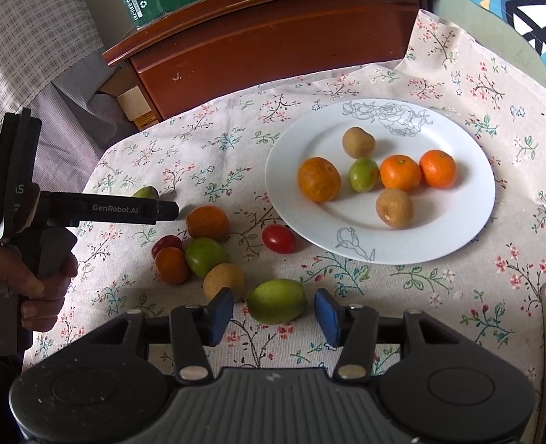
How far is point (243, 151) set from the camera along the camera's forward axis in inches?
11.33

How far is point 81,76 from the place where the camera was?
16.50 inches

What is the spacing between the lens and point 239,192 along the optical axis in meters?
0.249

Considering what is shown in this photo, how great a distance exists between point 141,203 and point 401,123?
0.257 metres

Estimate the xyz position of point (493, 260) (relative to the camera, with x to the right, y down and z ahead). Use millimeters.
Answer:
(155, 26, 140)

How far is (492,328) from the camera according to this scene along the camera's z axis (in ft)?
0.377

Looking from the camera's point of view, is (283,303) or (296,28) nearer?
(283,303)

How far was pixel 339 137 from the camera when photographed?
25.1 cm

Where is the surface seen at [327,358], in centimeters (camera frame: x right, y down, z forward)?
(3.2, 7.9, 14.0)

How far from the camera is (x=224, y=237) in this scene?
21.9 centimetres

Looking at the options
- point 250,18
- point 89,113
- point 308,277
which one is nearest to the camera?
point 308,277

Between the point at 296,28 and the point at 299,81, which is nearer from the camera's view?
the point at 296,28

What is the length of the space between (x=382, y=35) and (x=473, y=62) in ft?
0.470

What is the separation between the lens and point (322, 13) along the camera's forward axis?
0.268m

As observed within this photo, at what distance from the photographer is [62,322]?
20.8cm

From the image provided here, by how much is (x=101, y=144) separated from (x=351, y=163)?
55.8 centimetres

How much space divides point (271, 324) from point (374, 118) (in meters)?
0.225

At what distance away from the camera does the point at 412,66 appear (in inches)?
11.73

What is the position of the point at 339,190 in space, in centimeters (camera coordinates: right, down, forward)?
(5.3, -2.5, 21.0)

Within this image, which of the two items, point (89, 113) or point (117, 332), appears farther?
point (89, 113)

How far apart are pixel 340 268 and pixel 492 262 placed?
4.49 inches

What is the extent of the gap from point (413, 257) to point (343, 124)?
0.164 meters

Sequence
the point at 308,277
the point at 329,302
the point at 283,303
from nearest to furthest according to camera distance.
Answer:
the point at 329,302
the point at 283,303
the point at 308,277
